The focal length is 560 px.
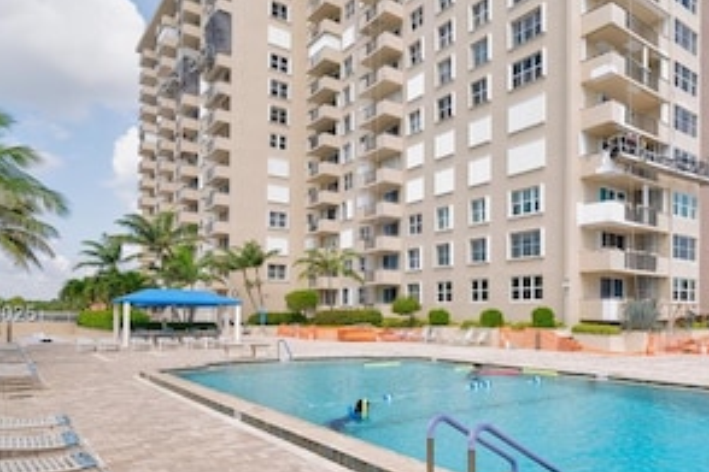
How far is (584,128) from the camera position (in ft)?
93.5

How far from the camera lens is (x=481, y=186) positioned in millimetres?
33353

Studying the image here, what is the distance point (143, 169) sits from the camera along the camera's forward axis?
81369 millimetres

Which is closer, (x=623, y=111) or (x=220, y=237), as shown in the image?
(x=623, y=111)

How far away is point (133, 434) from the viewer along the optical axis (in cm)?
880

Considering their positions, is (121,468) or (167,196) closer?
(121,468)

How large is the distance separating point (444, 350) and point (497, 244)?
30.7 ft

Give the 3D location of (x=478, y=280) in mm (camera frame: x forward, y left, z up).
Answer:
(32605, -7605, -2674)

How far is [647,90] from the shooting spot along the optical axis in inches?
1142

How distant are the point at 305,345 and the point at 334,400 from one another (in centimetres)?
1562

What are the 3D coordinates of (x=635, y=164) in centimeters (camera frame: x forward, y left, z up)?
(2867, -1540, 397)

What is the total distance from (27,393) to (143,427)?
559cm

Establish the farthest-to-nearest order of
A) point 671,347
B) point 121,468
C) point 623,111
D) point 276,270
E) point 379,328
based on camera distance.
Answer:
point 276,270, point 379,328, point 623,111, point 671,347, point 121,468

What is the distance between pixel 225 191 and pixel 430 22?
22147 millimetres

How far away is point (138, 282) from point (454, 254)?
87.5 ft

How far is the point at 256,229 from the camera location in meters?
51.1

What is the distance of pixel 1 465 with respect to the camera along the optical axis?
6386 millimetres

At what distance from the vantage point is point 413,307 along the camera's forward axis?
35480mm

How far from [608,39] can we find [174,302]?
83.5 feet

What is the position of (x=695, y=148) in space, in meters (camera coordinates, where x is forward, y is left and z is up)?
(31.65, -21.08, 5.60)

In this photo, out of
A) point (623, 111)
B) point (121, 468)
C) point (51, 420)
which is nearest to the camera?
point (121, 468)

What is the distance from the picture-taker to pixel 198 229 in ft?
181

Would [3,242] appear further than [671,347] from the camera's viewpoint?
Yes
